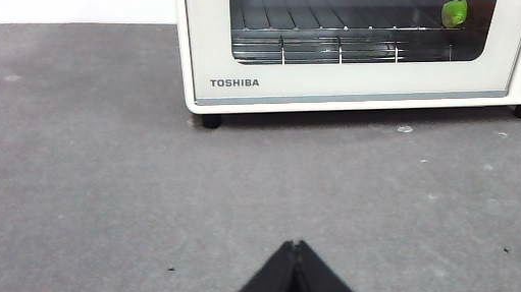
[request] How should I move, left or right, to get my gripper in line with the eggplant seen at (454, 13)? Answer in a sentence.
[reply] Relative to my fingers, the eggplant seen at (454, 13) is on my right.
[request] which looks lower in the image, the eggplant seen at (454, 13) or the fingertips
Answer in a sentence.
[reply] In the image, the fingertips appear lower than the eggplant seen at (454, 13).
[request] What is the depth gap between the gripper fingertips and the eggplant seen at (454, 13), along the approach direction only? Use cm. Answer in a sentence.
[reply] Depth-wise, along the approach, the eggplant seen at (454, 13) lies in front of the fingers by 31.2 cm.
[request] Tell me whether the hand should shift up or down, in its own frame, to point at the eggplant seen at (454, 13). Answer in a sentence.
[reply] In the end effector's frame, pointing straight at the eggplant seen at (454, 13) requires the gripper to move up.
